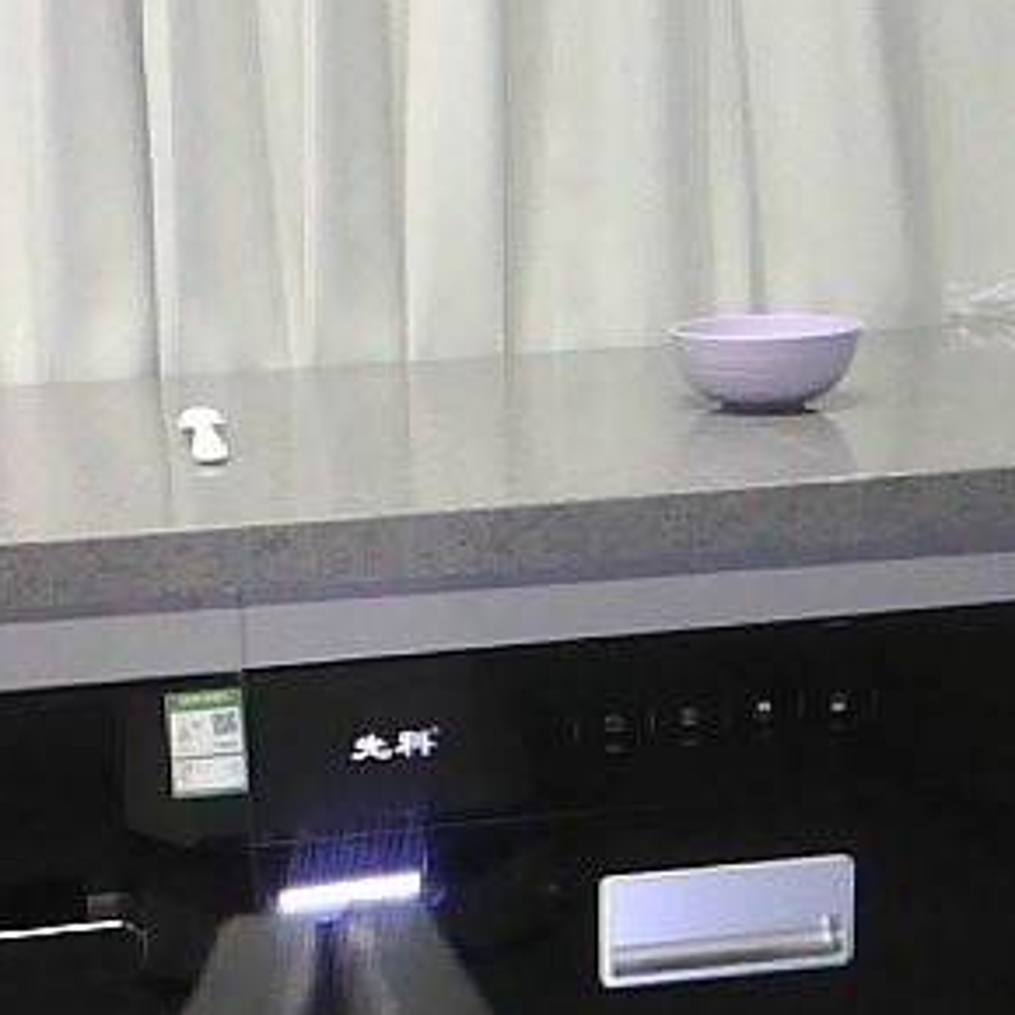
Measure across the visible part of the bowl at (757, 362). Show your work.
Actual size ≈ 11.4 cm
Opposite edges: (680, 362), (848, 362)
Size in pixels = 848 - 680 = 168 px
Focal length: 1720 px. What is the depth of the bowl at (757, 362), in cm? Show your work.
Distance = focal length × actual size / size in pixels = 1720 × 11.4 / 168 = 116.7 cm
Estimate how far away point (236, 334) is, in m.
1.593
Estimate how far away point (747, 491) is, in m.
1.004
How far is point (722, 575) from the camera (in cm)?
102.1
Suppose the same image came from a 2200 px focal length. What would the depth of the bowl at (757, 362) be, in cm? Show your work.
Distance = focal length × actual size / size in pixels = 2200 × 11.4 / 168 = 149.3 cm
